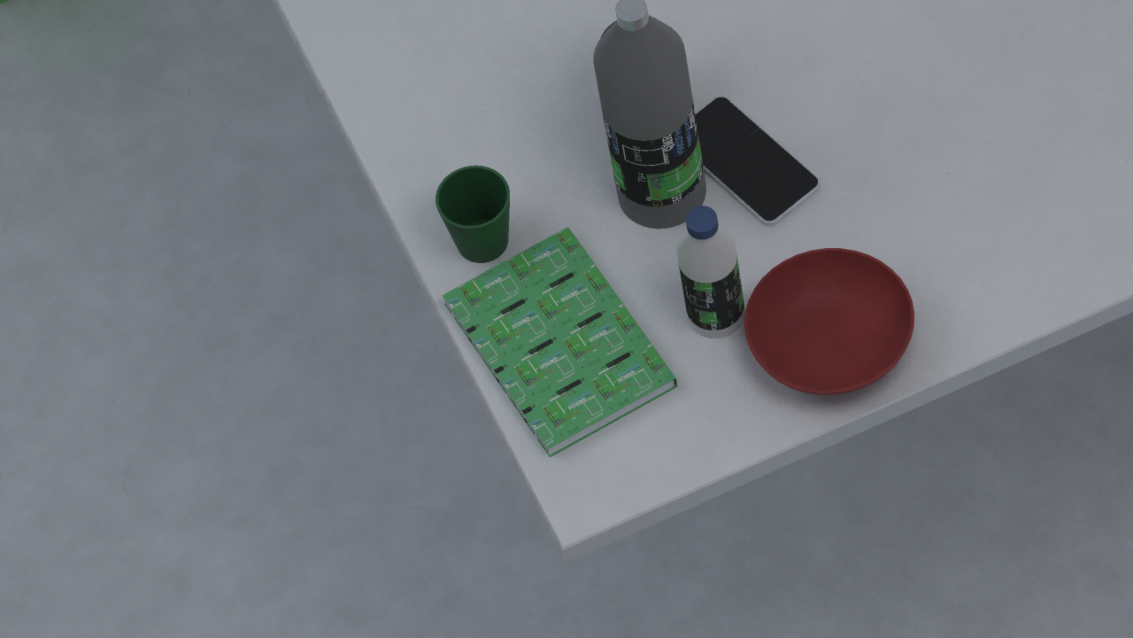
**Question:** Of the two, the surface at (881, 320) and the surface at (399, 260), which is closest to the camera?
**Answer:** surface at (881, 320)

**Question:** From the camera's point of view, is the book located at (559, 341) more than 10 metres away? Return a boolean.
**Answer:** False

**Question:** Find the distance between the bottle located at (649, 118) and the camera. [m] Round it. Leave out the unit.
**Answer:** 4.9

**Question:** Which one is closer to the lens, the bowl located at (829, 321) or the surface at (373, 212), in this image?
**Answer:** bowl located at (829, 321)

